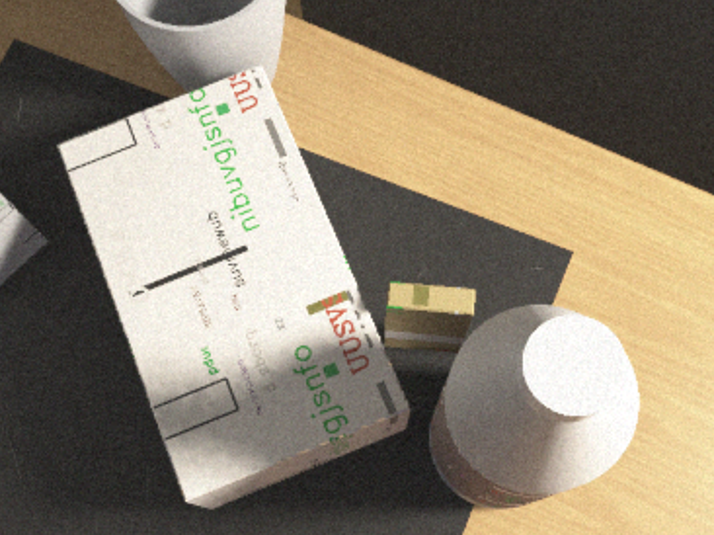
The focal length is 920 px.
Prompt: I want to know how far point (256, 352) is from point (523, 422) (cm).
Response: 13.5 cm.

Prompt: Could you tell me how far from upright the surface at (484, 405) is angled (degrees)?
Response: 30°.

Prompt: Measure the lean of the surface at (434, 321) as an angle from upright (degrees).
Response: 0°.

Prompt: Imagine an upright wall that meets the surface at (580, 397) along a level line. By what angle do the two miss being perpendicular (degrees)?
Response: 0°.

